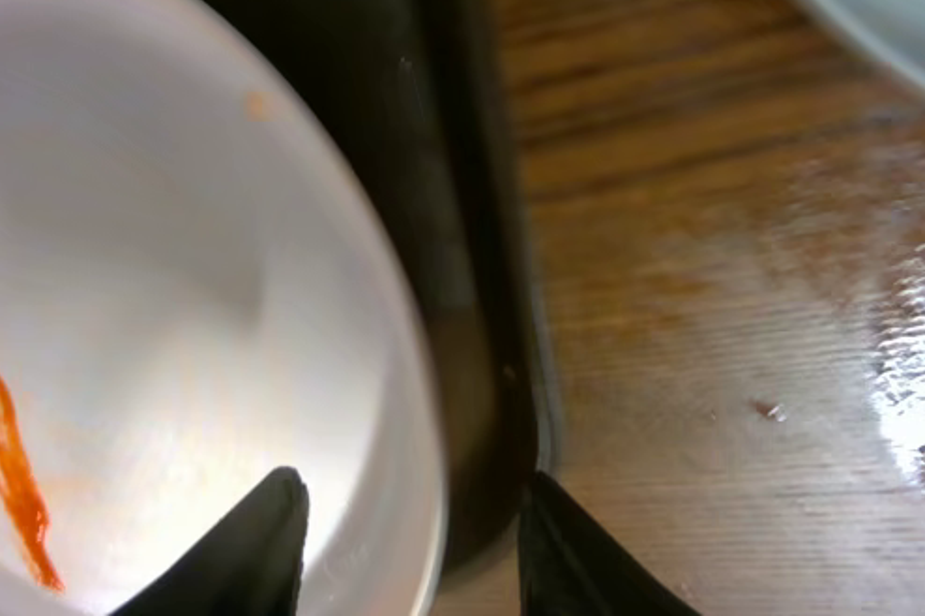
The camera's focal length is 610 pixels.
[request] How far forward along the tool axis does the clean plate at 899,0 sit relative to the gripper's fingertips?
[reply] 2.6 cm
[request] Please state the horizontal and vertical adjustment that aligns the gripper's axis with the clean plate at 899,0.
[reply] 7.3 cm to the right, 7.1 cm up
